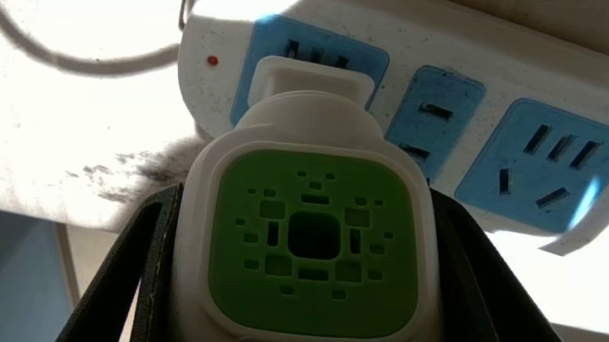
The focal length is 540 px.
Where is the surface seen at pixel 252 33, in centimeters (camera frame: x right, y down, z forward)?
(-1.5, -3.8, 15.4)

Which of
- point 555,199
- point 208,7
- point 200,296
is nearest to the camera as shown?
point 200,296

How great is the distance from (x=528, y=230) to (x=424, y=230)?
0.345 ft

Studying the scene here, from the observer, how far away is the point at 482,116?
0.17m

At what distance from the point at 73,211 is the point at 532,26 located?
7.19 inches

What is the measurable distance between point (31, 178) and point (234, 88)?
0.10 m

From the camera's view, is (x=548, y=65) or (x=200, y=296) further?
(x=548, y=65)

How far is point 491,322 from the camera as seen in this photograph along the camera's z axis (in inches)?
3.64

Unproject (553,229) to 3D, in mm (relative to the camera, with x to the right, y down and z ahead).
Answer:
(86, 21, 194)

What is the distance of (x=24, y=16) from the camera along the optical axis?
0.17 m

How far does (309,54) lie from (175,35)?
44 millimetres

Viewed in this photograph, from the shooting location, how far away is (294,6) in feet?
0.49

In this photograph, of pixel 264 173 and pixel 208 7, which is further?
pixel 208 7

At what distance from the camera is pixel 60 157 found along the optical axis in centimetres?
20.2

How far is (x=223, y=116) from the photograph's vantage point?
0.17 m

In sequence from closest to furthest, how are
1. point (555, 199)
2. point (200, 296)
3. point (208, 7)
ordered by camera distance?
1. point (200, 296)
2. point (208, 7)
3. point (555, 199)

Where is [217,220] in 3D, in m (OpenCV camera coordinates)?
(-0.017, 0.009, 0.100)

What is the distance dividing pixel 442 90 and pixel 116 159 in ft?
0.39

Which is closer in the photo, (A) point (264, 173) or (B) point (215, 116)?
(A) point (264, 173)

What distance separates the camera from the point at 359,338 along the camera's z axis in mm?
93

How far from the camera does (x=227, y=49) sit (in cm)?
15.8

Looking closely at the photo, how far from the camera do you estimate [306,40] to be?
15.5cm

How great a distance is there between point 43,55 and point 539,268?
0.644 ft
